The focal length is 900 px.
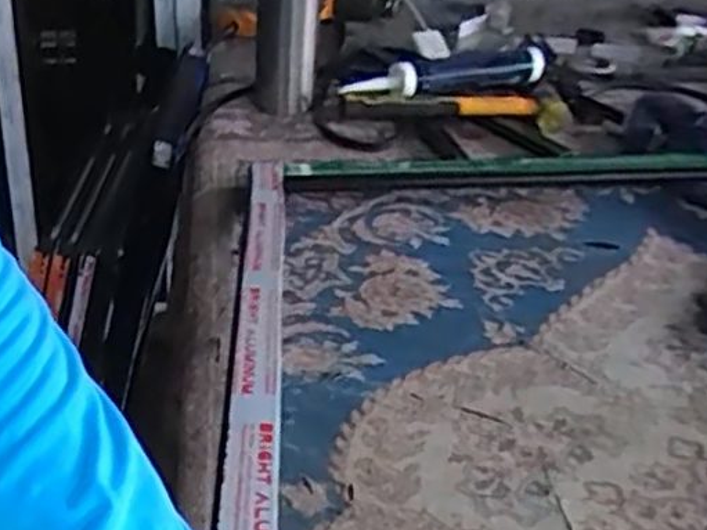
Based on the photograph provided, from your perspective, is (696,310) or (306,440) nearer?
(306,440)

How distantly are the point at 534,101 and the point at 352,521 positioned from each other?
827mm

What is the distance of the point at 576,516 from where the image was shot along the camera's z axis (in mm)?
724

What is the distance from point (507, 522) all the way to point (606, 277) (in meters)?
0.398

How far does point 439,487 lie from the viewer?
737mm

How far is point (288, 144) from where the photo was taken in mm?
1272

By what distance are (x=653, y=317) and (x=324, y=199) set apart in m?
0.393

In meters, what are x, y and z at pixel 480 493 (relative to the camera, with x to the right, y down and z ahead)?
(0.101, 0.185, 0.735)

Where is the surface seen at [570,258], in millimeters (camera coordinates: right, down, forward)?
(236, -2, 1074)

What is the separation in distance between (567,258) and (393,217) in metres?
0.200

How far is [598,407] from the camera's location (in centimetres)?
84.6

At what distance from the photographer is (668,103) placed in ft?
4.531

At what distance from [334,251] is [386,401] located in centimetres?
26.2

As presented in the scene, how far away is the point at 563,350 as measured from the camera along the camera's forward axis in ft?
3.009

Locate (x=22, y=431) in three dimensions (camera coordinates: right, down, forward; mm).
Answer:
(-140, 70, 360)

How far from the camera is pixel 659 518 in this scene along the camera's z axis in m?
0.732

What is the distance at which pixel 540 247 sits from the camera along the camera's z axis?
1.079 meters

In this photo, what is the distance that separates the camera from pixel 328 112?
52.37 inches

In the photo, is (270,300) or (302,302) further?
(302,302)

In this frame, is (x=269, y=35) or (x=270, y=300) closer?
(x=270, y=300)

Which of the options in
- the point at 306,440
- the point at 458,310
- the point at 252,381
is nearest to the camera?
the point at 252,381

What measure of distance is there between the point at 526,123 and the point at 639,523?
2.437ft

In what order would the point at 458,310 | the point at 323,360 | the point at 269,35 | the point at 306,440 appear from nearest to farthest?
the point at 306,440
the point at 323,360
the point at 458,310
the point at 269,35
